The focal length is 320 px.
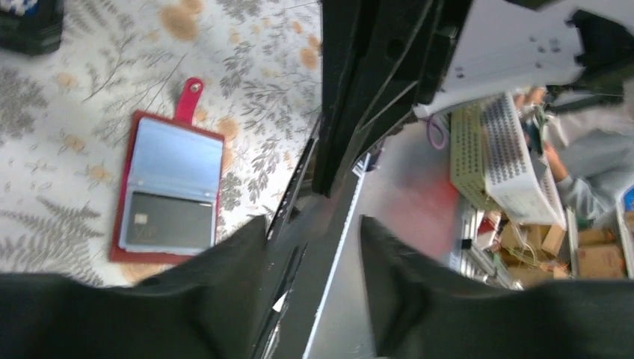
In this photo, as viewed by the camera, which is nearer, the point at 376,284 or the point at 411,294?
the point at 411,294

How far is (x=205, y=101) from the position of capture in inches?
15.89

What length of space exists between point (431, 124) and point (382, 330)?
2.595ft

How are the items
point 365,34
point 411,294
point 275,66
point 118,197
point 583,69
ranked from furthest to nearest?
point 275,66 → point 583,69 → point 118,197 → point 365,34 → point 411,294

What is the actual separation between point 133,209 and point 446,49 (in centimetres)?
30.6

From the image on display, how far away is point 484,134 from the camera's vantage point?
80.6 centimetres

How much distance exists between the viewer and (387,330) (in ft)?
0.291

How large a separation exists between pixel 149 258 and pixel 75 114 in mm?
156

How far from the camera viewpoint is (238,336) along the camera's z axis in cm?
9.2

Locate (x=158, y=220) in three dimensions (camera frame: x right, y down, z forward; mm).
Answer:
(-164, 38, 329)

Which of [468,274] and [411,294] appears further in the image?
[468,274]

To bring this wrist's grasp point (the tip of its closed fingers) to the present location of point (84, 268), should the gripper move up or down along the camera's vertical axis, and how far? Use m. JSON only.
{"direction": "down", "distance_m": 0.058}

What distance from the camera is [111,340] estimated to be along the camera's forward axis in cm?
4.2

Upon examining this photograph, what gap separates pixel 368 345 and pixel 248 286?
473 mm

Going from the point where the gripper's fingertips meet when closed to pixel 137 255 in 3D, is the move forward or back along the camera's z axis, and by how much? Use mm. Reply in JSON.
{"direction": "forward", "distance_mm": 164}

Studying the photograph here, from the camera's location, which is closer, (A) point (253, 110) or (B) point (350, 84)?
(B) point (350, 84)

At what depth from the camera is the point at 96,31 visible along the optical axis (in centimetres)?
33.2

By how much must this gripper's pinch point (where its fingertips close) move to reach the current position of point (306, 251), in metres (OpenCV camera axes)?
(-0.015, 0.080, 0.311)

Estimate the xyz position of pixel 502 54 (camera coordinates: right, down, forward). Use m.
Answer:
(0.231, -0.161, 0.400)

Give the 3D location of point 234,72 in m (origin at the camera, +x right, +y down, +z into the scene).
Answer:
(-0.116, -0.153, 0.442)

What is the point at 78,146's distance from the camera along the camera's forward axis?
302 mm

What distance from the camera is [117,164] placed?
12.66 inches

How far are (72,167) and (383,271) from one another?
0.322 meters

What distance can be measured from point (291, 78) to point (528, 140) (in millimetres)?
629

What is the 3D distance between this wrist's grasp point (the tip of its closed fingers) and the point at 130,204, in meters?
0.246

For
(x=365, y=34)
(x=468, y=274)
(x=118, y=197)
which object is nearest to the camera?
(x=365, y=34)

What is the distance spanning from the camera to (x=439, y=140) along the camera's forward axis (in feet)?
2.732
